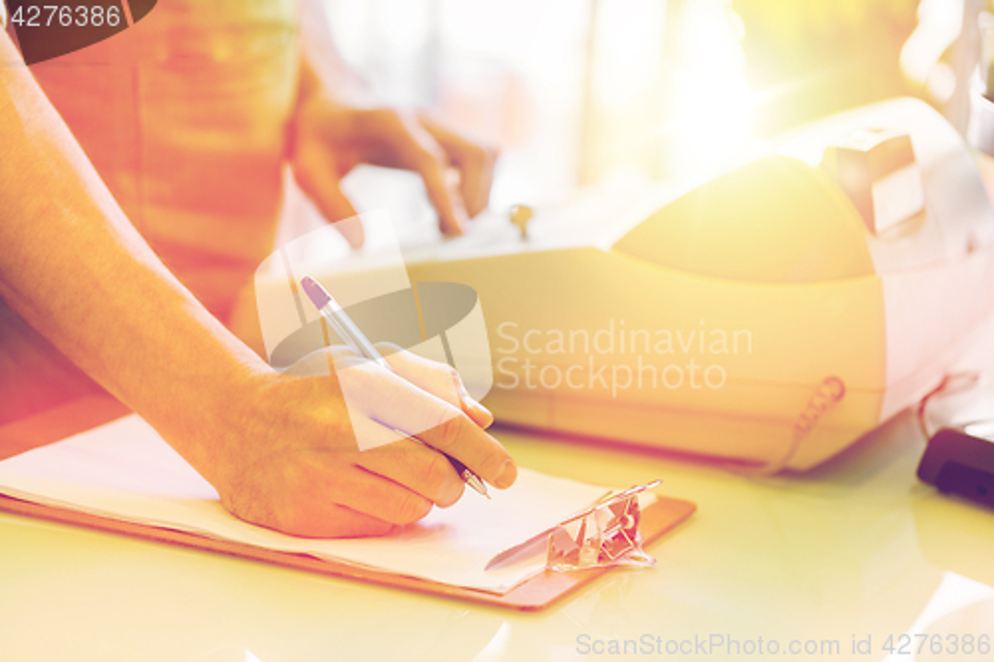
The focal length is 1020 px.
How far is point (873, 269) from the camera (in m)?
0.482
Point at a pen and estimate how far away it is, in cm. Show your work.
Location: (370, 354)
Opposite edges: (305, 277), (488, 497)
Size in pixels = √((488 - 305)² + (497 - 277)²) = 286 px
True size ≈ 13.0 cm
Depth = focal length · true size / size in pixels = 1020 · 13.0 / 286 = 46.4 cm
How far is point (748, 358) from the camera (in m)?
0.508
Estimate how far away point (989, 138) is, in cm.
62.8
